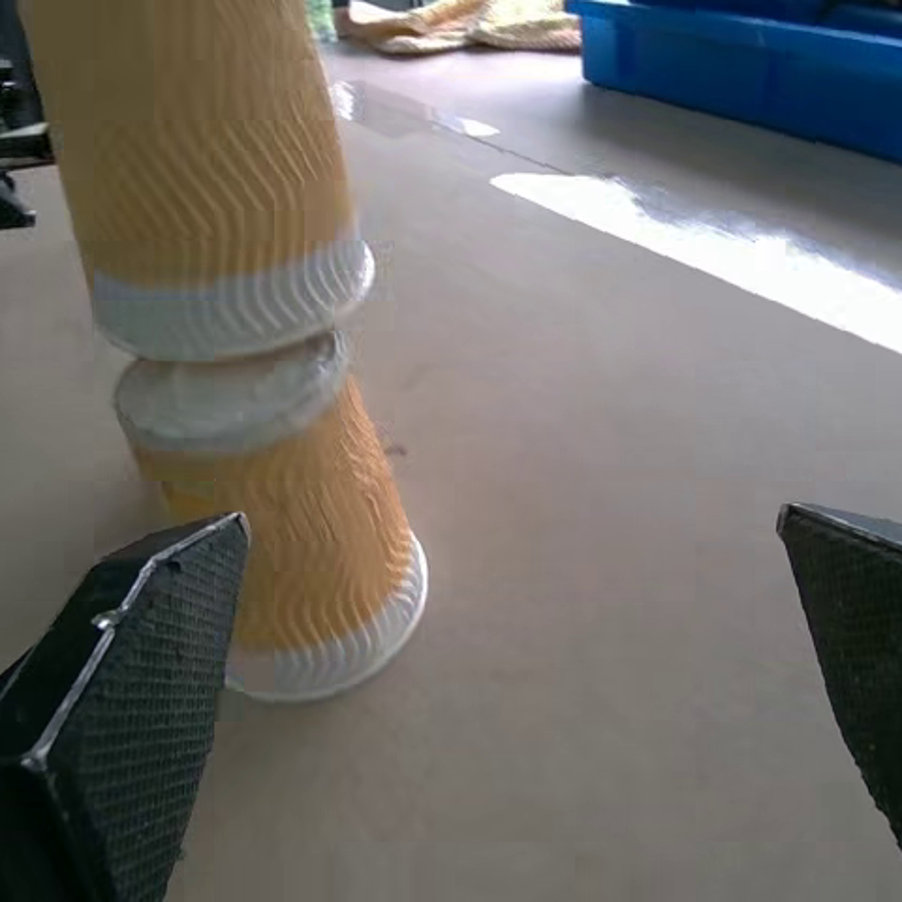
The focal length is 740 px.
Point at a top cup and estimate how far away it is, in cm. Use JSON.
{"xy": [200, 168], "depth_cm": 13.1}
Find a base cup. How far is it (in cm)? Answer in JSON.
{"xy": [299, 545], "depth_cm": 16.9}
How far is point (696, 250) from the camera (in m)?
0.356
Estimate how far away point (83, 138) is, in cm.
13.1
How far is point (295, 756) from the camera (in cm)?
17.6
